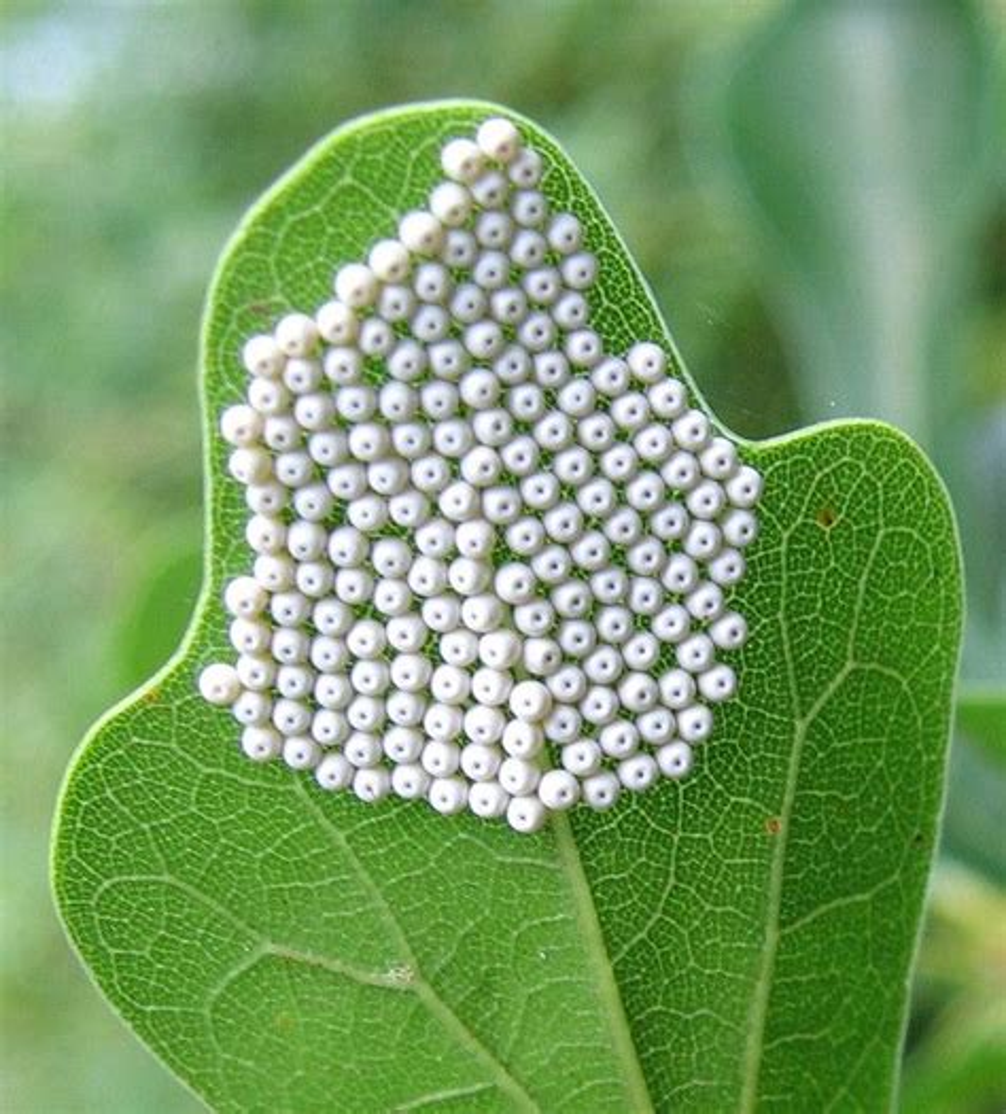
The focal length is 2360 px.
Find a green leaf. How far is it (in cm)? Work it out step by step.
Position in the image: (588, 900)
Opposite edges: (62, 909), (945, 705)
Apparent size = √((945 - 62)² + (909 - 705)²) = 906 px
True size ≈ 2.6 cm
Distance from the camera = focal length · true size / apparent size = 2360 · 2.6 / 906 = 6.8 cm
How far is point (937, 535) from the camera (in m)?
0.067
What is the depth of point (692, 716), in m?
0.067
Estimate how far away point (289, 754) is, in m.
0.066
